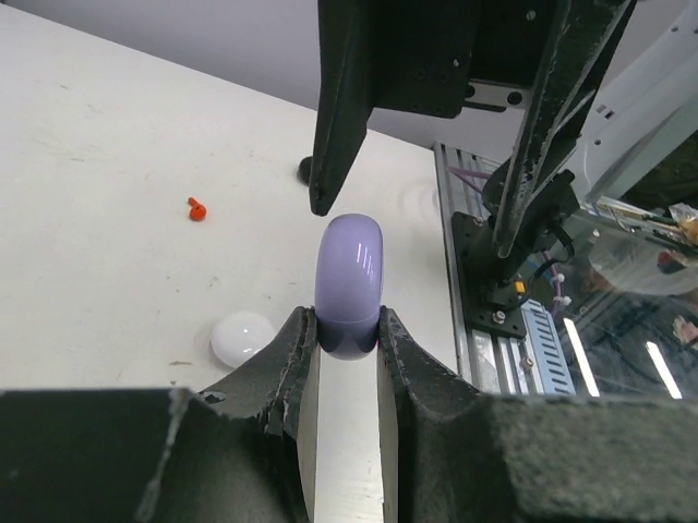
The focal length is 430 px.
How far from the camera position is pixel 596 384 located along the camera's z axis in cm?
44.6

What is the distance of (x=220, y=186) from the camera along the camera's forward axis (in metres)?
0.477

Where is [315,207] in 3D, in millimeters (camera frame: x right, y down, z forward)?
(-12, -20, 148)

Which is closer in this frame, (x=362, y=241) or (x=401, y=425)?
(x=401, y=425)

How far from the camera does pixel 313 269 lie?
16.97 inches

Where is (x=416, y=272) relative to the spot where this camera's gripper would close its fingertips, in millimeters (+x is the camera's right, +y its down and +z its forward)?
(74, -10, 330)

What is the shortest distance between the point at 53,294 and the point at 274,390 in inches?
12.87

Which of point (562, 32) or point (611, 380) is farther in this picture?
point (611, 380)

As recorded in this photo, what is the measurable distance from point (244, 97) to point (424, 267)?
0.384 metres

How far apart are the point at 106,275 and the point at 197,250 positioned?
8.1 cm

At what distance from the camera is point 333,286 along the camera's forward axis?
12.5cm

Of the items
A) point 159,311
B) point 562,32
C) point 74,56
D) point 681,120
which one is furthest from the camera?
point 681,120

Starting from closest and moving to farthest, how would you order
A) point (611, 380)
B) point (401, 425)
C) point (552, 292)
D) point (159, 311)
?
1. point (401, 425)
2. point (159, 311)
3. point (611, 380)
4. point (552, 292)

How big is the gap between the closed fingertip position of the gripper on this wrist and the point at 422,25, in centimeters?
11.7

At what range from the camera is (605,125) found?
39.0cm

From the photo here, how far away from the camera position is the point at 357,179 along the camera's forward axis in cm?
57.5

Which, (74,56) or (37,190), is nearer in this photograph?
(37,190)

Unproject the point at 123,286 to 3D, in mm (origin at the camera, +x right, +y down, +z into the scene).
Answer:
(-186, 17, 349)

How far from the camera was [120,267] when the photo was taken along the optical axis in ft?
1.186

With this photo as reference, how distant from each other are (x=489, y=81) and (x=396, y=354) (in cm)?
13.8

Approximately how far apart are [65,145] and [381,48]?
0.414 meters

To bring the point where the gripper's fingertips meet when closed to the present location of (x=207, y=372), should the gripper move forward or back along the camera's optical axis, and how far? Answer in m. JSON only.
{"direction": "forward", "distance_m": 0.171}

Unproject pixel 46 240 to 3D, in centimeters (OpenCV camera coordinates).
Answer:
(-25.6, -2.2, 35.7)

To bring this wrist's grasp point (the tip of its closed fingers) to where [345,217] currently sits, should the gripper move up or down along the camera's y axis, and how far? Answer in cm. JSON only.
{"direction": "up", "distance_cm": 3.4}

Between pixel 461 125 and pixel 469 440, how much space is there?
0.761 meters

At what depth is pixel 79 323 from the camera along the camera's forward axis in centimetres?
31.6

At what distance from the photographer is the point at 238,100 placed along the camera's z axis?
0.628 metres
